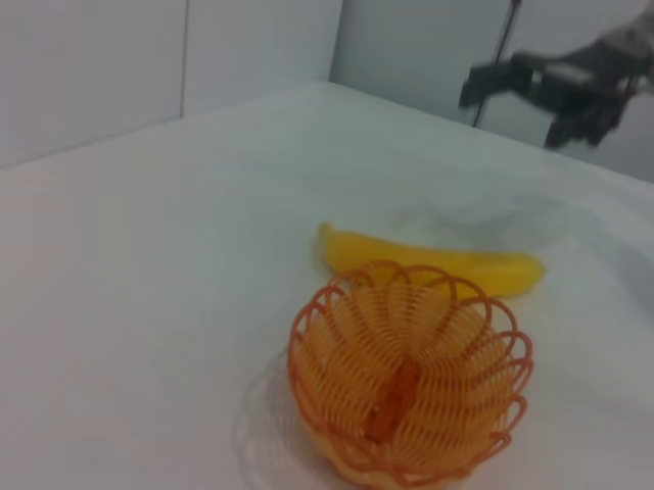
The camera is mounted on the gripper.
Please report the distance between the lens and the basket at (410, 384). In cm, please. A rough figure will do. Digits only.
36

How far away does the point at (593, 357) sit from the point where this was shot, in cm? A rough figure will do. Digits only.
44

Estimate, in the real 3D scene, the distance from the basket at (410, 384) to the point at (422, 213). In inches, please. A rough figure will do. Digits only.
11

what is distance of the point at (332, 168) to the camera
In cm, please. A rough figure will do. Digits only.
66

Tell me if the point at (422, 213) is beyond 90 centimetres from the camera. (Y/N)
N.

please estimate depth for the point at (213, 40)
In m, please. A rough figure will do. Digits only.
0.71

